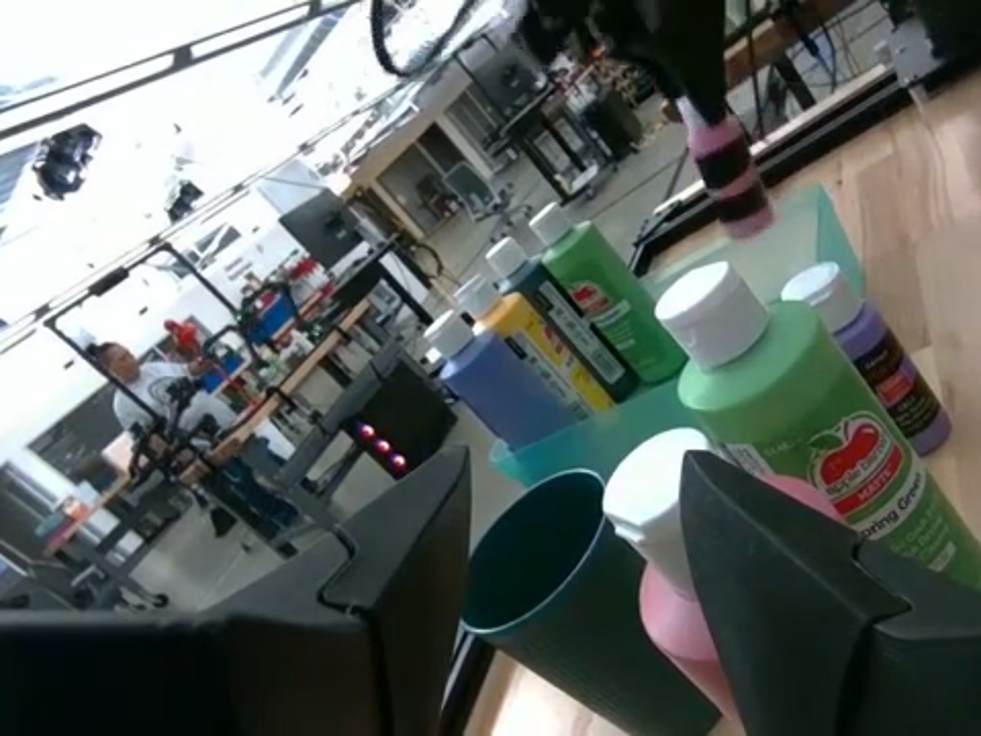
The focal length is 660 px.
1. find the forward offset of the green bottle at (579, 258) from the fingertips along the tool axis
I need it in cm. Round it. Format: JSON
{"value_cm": 40}
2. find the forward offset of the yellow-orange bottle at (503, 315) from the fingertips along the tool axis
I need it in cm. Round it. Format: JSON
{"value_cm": 37}
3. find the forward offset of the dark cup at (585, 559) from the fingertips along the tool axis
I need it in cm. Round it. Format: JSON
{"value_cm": 10}
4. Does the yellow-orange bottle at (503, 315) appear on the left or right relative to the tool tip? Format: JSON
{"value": "left"}
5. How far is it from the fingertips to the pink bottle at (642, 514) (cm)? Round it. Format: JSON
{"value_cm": 2}
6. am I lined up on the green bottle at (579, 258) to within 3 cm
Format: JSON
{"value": false}
